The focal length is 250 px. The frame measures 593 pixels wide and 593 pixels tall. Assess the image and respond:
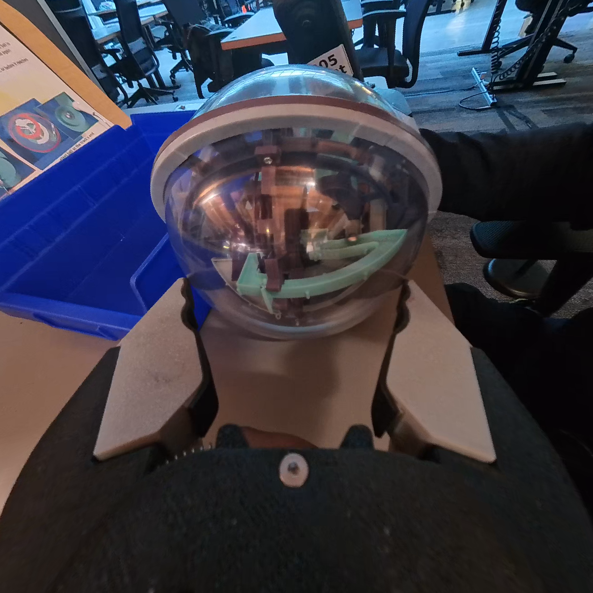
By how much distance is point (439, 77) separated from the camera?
103.53 inches

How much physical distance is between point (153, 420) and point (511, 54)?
4.29 meters

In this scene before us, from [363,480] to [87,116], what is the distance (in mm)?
531

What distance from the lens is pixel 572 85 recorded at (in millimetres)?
2113

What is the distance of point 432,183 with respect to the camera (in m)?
0.10

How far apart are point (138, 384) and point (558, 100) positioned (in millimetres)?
3297

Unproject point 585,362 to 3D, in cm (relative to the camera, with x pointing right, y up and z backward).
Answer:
(27.9, -6.3, -24.1)

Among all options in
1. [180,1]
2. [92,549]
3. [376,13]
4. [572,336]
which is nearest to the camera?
[92,549]

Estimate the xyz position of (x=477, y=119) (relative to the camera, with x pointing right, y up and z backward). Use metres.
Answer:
(1.446, 1.411, -1.986)

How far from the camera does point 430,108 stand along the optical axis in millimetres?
2224

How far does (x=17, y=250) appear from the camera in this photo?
25.1 centimetres

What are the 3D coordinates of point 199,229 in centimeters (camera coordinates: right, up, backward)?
(-4.1, 2.9, -10.6)

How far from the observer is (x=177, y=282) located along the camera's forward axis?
0.385ft

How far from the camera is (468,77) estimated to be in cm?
252.4

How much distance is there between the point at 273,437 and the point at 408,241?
0.532ft

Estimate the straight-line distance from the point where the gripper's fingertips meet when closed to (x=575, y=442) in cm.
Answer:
28.1

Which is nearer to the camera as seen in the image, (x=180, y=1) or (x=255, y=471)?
(x=255, y=471)

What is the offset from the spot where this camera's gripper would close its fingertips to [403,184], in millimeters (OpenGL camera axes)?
(43, 30, 53)

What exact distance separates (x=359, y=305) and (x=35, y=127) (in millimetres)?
453

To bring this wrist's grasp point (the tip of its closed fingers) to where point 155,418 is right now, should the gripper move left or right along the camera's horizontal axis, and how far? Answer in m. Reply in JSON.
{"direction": "left", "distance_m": 0.035}

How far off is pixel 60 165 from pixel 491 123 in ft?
8.87

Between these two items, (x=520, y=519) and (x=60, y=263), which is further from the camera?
(x=60, y=263)

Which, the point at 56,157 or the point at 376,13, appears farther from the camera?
the point at 376,13

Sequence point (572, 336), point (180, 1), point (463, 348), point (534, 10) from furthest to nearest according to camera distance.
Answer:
point (534, 10) > point (180, 1) > point (572, 336) > point (463, 348)

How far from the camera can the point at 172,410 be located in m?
0.06

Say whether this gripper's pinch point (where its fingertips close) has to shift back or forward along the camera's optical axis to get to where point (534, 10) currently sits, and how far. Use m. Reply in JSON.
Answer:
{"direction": "forward", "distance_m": 2.013}

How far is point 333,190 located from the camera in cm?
9.6
